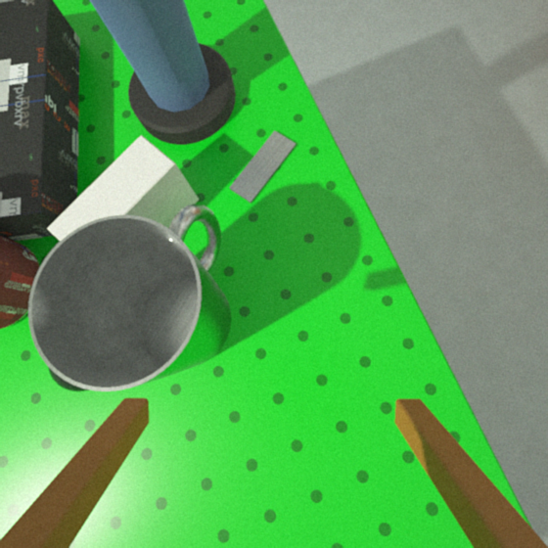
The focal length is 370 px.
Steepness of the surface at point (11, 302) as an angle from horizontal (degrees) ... 90
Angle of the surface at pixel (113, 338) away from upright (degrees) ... 4
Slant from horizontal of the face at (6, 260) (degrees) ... 90
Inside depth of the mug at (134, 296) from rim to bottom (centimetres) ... 10.8
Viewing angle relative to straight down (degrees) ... 13
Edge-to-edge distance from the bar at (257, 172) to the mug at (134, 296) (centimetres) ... 5.2
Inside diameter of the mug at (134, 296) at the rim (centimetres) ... 8.1
